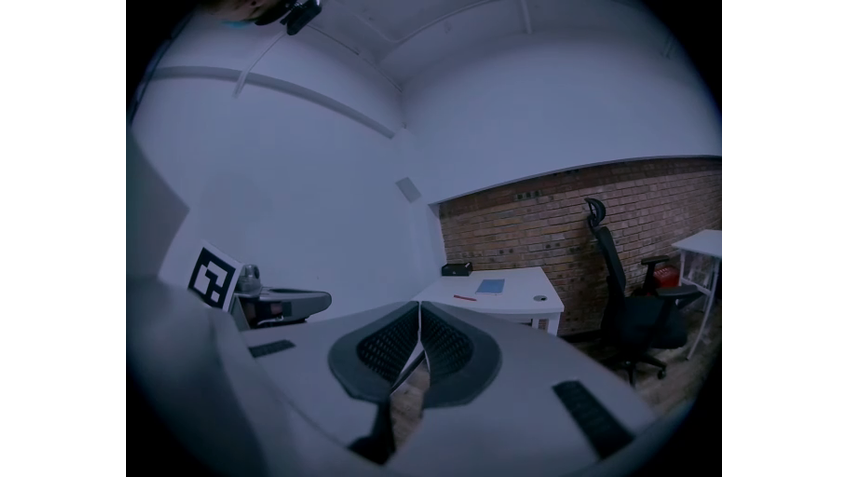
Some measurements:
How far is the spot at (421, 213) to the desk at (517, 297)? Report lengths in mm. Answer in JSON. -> {"estimate_mm": 929}
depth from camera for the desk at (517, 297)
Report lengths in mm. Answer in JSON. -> {"estimate_mm": 589}
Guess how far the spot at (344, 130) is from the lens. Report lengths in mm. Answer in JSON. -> {"estimate_mm": 792}
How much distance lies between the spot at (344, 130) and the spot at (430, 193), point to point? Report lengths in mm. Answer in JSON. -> {"estimate_mm": 839}
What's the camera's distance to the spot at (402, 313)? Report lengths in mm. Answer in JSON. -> {"estimate_mm": 85}
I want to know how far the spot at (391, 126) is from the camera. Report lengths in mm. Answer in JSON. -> {"estimate_mm": 1125}
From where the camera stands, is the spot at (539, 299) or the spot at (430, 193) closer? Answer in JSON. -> {"estimate": "spot at (539, 299)"}
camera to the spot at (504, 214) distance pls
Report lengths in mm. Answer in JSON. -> {"estimate_mm": 1031}
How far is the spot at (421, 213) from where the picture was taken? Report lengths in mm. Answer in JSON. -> {"estimate_mm": 1212}
